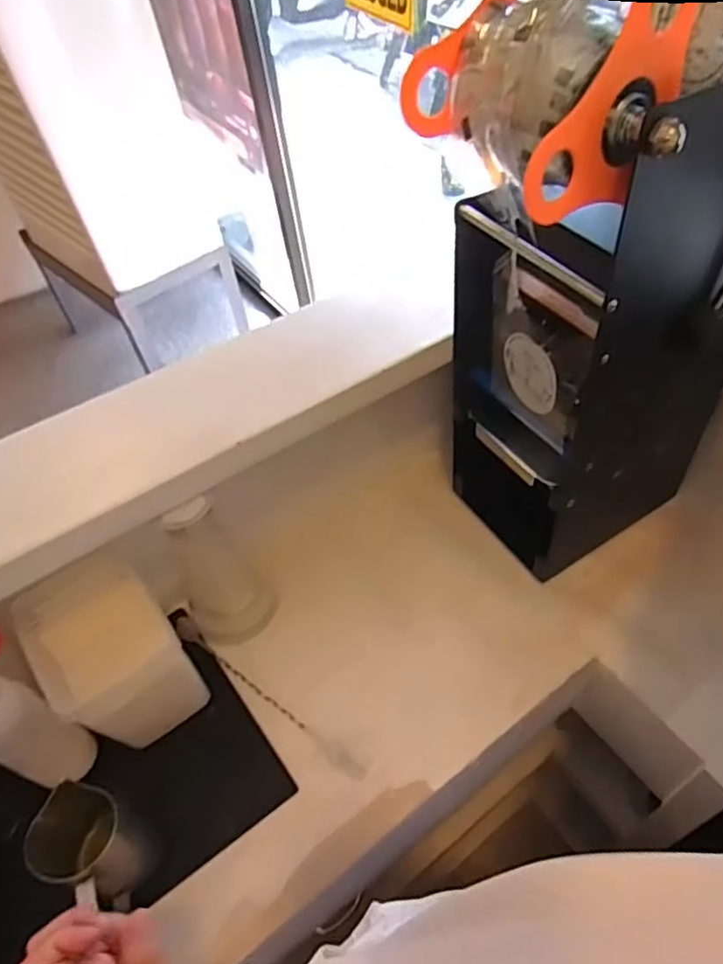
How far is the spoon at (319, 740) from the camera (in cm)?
73.2
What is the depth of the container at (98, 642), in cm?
67.2
